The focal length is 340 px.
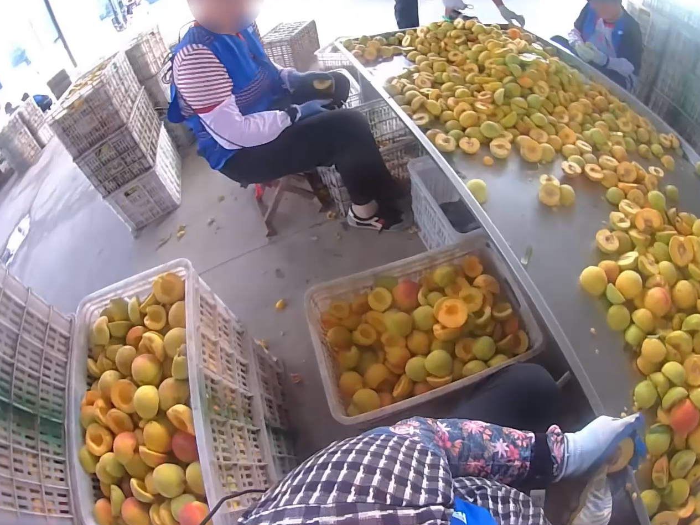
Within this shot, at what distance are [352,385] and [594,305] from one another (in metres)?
0.60

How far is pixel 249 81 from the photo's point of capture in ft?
2.77

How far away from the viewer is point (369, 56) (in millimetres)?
1287

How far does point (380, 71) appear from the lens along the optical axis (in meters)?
1.24

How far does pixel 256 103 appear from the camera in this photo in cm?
91.4

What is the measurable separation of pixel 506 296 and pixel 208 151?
39.61 inches

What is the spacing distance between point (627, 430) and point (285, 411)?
33.61 inches

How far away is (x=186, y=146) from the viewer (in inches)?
70.94

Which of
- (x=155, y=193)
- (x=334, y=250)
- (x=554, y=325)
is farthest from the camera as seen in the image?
(x=155, y=193)

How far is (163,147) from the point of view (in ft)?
4.98

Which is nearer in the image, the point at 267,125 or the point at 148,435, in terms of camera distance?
the point at 148,435

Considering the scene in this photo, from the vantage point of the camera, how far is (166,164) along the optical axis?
152.2 cm

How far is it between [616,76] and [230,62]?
5.838 feet

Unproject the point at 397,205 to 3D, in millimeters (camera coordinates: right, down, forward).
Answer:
(170, -206, 1214)

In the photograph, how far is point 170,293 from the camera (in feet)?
1.99

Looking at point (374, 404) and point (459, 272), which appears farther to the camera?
point (459, 272)

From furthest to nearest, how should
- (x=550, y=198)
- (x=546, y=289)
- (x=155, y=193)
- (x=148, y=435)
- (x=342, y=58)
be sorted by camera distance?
(x=342, y=58)
(x=155, y=193)
(x=550, y=198)
(x=546, y=289)
(x=148, y=435)

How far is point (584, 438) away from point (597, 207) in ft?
2.23

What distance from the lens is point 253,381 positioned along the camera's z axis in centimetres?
74.1

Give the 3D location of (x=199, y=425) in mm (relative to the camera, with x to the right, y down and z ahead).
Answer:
(-234, 245, 438)

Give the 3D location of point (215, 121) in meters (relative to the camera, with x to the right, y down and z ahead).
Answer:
(-0.361, -0.374, 0.800)

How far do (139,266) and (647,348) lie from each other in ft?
6.78

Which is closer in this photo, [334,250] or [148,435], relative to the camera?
[148,435]
